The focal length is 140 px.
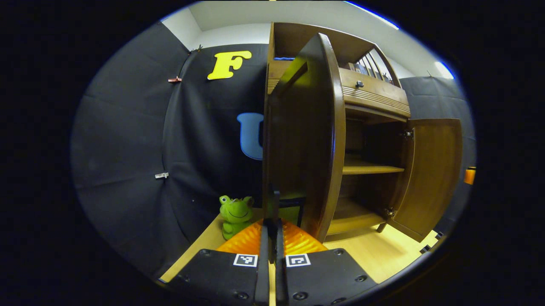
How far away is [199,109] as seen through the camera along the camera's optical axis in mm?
725

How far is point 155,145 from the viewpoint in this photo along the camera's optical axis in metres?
0.570

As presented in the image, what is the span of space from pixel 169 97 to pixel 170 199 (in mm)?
763

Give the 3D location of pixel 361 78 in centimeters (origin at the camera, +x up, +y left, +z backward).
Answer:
(29.9, -30.9, -31.8)

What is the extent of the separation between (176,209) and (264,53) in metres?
1.414

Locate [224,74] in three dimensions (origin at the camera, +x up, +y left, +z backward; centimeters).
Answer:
(61.7, 31.7, -71.8)

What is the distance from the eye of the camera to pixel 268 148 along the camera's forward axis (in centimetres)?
36.0

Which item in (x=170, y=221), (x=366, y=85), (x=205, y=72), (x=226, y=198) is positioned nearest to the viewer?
(x=366, y=85)

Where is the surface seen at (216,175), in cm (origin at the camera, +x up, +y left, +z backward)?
(-14.6, 34.8, -80.1)

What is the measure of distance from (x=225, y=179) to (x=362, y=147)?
0.882 metres

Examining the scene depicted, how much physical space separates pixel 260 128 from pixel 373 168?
615mm

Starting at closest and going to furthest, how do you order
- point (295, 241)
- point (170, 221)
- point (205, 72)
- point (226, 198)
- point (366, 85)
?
point (295, 241) → point (366, 85) → point (226, 198) → point (170, 221) → point (205, 72)

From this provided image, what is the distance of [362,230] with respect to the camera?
0.453 metres

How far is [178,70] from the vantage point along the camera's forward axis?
618 millimetres

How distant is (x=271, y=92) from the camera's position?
0.337m

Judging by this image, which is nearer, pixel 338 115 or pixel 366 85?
pixel 338 115

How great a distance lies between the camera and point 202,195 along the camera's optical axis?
2.635 feet

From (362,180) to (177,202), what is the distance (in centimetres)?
121.1

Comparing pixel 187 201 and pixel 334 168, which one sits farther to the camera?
pixel 187 201

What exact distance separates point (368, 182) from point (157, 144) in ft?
4.100

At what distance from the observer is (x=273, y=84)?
33.7 centimetres

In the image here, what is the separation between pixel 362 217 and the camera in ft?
1.556

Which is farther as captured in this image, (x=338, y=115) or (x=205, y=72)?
(x=205, y=72)
